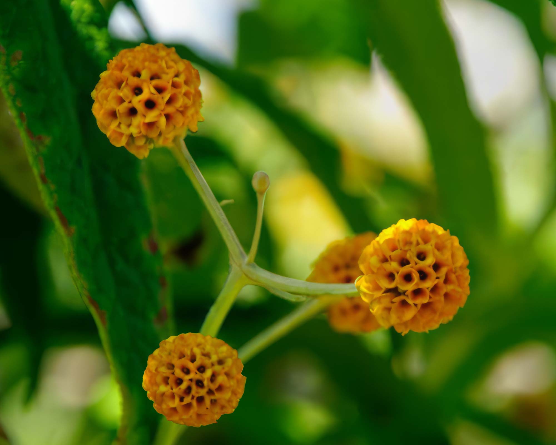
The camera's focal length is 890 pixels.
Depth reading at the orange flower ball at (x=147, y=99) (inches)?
Measured from the camera, the orange flower ball at (x=147, y=99) is 5.7 inches away.

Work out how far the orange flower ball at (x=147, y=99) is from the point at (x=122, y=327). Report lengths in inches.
As the crow flies, the orange flower ball at (x=147, y=99) to the point at (x=122, y=327) is 1.7 inches.

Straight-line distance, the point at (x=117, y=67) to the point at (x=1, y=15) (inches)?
The estimated distance from the point at (x=1, y=15) to the point at (x=117, y=67) is 1.0 inches.

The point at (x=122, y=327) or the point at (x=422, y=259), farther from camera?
Between the point at (x=122, y=327) and the point at (x=422, y=259), the object deeper in the scene is the point at (x=122, y=327).

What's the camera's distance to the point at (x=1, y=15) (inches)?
The range from the camera to the point at (x=1, y=15) is 6.0 inches.

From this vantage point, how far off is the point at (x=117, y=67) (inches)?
The depth at the point at (x=117, y=67) is 5.7 inches.

